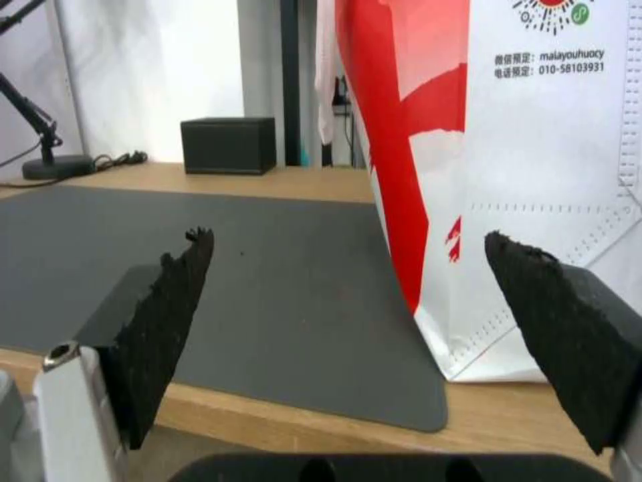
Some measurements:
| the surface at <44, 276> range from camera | 40.5 cm |
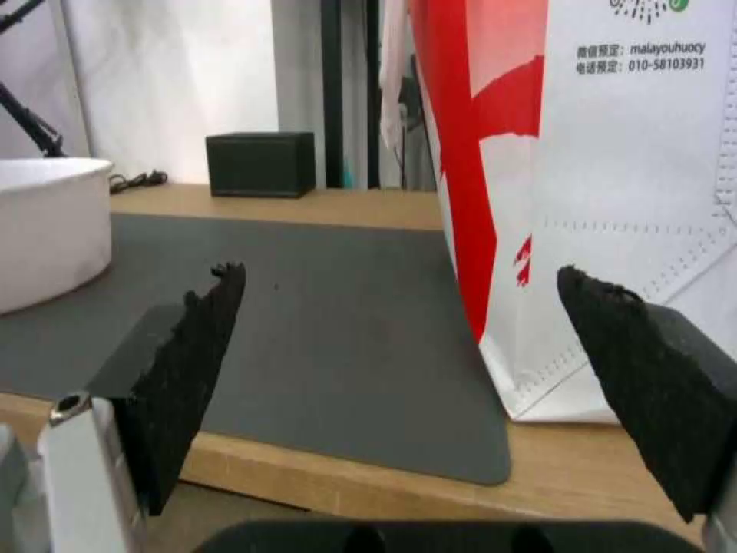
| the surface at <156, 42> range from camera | 88.1 cm |
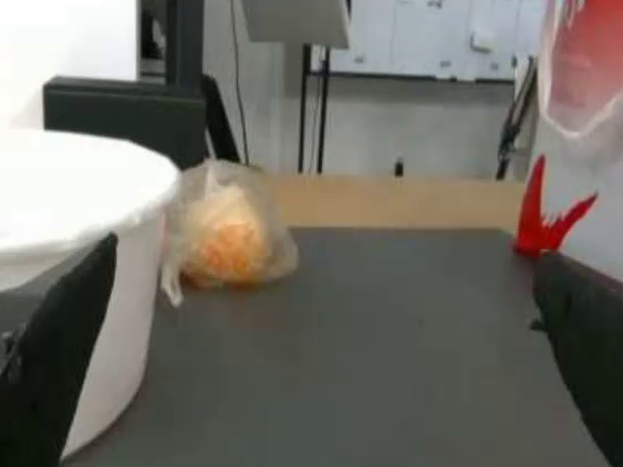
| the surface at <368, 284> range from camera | 50.2 cm |
